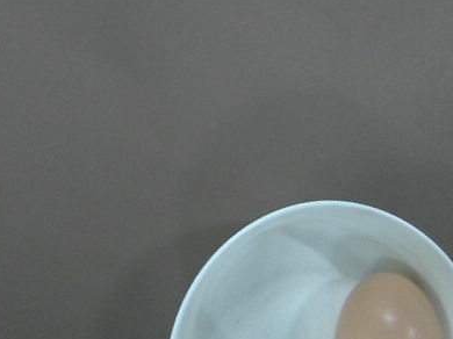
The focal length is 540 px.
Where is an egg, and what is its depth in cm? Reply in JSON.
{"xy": [388, 331], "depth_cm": 21.4}
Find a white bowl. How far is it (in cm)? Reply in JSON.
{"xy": [259, 309], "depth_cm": 24.3}
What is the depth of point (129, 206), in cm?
24.4
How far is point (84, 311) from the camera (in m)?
0.235
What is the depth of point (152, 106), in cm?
25.2
